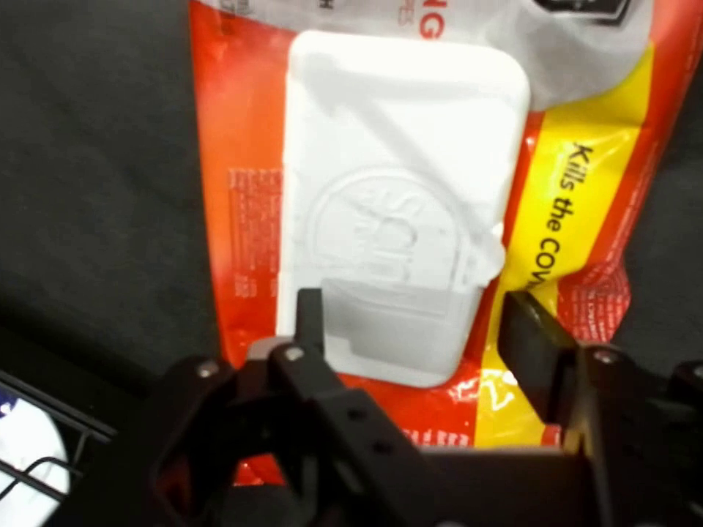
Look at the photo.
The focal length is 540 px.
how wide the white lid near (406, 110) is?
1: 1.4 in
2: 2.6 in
2
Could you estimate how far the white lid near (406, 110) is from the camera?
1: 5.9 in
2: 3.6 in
1
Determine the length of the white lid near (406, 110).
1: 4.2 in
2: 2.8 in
1
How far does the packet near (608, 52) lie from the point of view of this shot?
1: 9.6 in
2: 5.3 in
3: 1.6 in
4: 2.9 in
2
